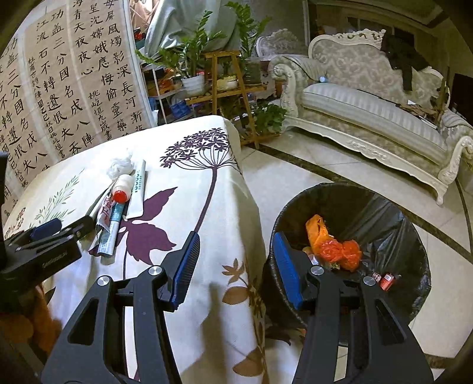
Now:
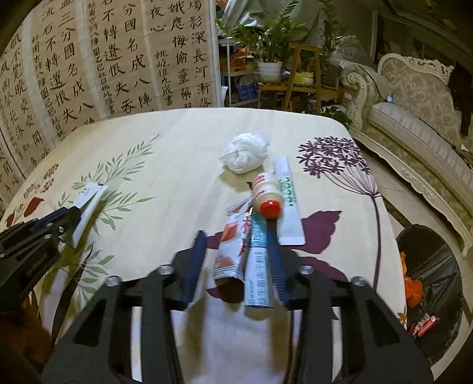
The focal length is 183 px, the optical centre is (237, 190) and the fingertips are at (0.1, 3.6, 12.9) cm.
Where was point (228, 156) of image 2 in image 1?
[108, 171]
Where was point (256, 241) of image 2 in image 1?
[111, 218]
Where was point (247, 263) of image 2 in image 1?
[103, 231]
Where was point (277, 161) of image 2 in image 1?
[138, 164]
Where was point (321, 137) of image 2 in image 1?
[190, 134]
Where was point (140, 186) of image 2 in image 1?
[70, 205]
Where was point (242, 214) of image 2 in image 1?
[103, 203]
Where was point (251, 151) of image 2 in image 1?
[118, 163]
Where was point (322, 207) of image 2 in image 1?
[163, 187]
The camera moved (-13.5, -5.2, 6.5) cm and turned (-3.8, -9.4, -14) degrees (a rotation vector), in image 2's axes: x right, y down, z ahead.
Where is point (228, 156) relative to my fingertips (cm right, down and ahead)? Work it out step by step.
Same point in image 1: (108, 171)
Lens distortion: too large to triangulate
Estimated depth: about 19.0 cm
Right of the camera = (x - centre x) * depth / focal length = (228 - 237) * 19.0 / 183 = -0.9 cm
Down from the camera = (y - centre y) * depth / focal length = (156 - 190) * 19.0 / 183 = -3.5 cm
Offset = (right, down, depth) - fingertips = (-0.9, -3.5, 19.0) - (0.1, 3.6, 12.9) = (-1.0, -7.1, 6.1) cm
Between the fingers? no
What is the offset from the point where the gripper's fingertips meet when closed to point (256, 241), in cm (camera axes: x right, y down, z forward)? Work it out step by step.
Same point in image 1: (111, 218)
Lens distortion: too large to triangulate
Estimated depth: about 13.7 cm
Right of the camera = (x - centre x) * depth / focal length = (256 - 237) * 13.7 / 183 = 1.4 cm
Down from the camera = (y - centre y) * depth / focal length = (241 - 190) * 13.7 / 183 = 3.8 cm
Offset = (right, down, depth) - fingertips = (1.4, 3.8, 13.7) - (0.1, 3.6, 12.9) = (1.3, 0.2, 0.8) cm
Between the fingers? maybe
